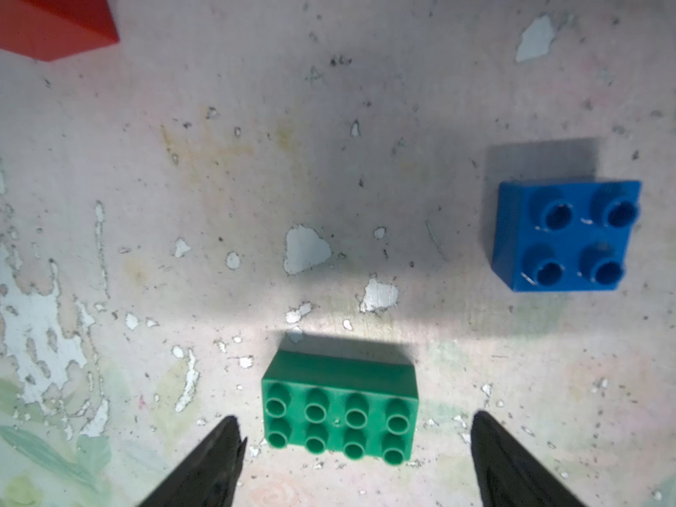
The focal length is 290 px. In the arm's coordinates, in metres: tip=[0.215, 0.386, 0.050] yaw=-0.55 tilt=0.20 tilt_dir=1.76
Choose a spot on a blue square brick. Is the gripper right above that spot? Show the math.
Blue square brick: at (563, 235)
Where the gripper would land: (360, 370)
Error right in the image ≈ 0.063 m
Error up in the image ≈ 0.058 m
Image right, in the arm's axes = (cos(yaw), sin(yaw)) = (cos(-0.55), sin(-0.55)) = (0.853, -0.523)
Image up, in the arm's axes = (-sin(yaw), cos(yaw)) = (0.523, 0.853)
Move = error right × image right + error up × image up = 0.063 × (0.853, -0.523) + 0.058 × (0.523, 0.853) = (0.084, 0.017) m
Goal = tip + move = (0.215, 0.386) + (0.084, 0.017) = (0.299, 0.403) m
Distance to move = √(0.084² + 0.017²) = 0.086 m
Lined up (within 0.02 m)? 0.086 ≥ 0.02, so no
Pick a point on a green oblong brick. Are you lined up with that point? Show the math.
Green oblong brick: at (339, 413)
Where the gripper would land: (360, 370)
Error right in the image ≈ -0.007 m
Error up in the image ≈ -0.015 m
Image right, in the arm's axes = (cos(yaw), sin(yaw)) = (cos(-0.55), sin(-0.55)) = (0.853, -0.523)
Image up, in the arm's axes = (-sin(yaw), cos(yaw)) = (0.523, 0.853)
Move = error right × image right + error up × image up = -0.007 × (0.853, -0.523) + (-0.015) × (0.523, 0.853) = (-0.014, -0.009) m
Goal = tip + move = (0.215, 0.386) + (-0.014, -0.009) = (0.201, 0.377) m
Distance to move = √((-0.014)² + (-0.009)²) = 0.017 m
Lined up (within 0.02 m)? 0.017 < 0.02, so yes
